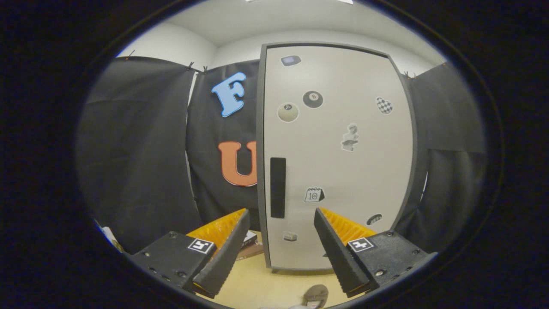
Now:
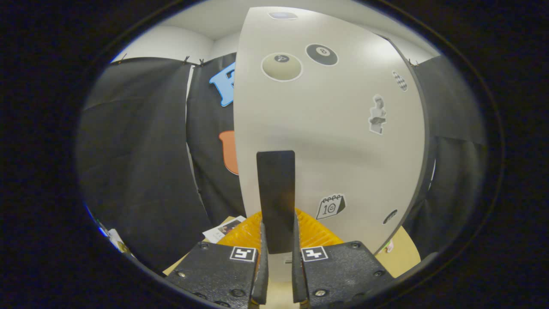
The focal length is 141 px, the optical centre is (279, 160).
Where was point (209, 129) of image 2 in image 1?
[209, 138]
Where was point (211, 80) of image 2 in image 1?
[213, 89]
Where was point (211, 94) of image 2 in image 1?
[213, 103]
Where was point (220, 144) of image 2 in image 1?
[219, 154]
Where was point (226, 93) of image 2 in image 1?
[227, 104]
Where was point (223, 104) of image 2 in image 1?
[224, 114]
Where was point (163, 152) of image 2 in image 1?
[162, 158]
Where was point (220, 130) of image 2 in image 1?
[219, 140]
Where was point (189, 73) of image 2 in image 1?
[192, 79]
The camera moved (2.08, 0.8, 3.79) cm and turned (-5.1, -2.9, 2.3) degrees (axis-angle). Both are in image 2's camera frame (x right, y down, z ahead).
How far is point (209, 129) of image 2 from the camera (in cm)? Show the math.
In image 1: (209, 138)
Lens distortion: too large to triangulate
Estimated depth ≈ 81.3 cm
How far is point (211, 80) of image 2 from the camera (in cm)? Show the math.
In image 1: (213, 89)
Lens distortion: too large to triangulate
Estimated depth ≈ 79.0 cm
